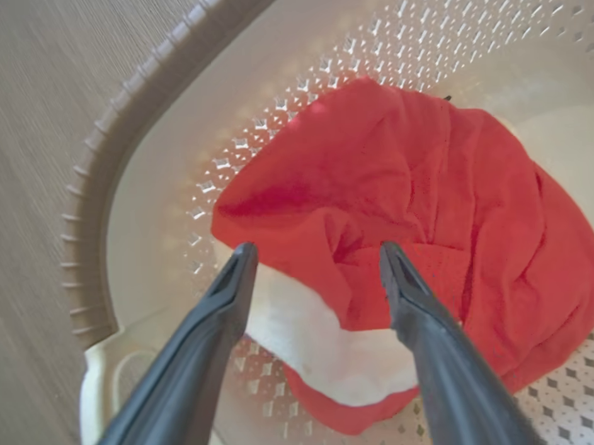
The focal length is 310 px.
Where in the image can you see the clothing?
[407,202]

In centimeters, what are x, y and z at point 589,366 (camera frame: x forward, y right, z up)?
(15.8, 16.8, -8.4)

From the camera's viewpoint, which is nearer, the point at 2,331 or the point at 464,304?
the point at 464,304

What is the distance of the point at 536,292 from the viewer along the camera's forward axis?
0.528 ft

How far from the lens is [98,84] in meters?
0.293

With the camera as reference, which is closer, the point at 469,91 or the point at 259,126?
the point at 259,126

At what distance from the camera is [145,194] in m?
0.116

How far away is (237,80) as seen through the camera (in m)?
0.104

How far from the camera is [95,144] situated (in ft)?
0.305

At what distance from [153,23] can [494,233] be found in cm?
31.5

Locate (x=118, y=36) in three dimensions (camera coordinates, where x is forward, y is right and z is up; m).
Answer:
(0.284, -0.161, 0.167)

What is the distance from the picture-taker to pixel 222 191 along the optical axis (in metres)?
0.140

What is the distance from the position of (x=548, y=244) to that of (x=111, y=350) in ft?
0.705

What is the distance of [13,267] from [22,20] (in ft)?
0.817

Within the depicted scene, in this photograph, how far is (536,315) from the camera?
0.523 feet

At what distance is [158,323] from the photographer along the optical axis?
0.427ft

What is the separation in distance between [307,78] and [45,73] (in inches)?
12.62

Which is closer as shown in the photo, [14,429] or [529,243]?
[529,243]
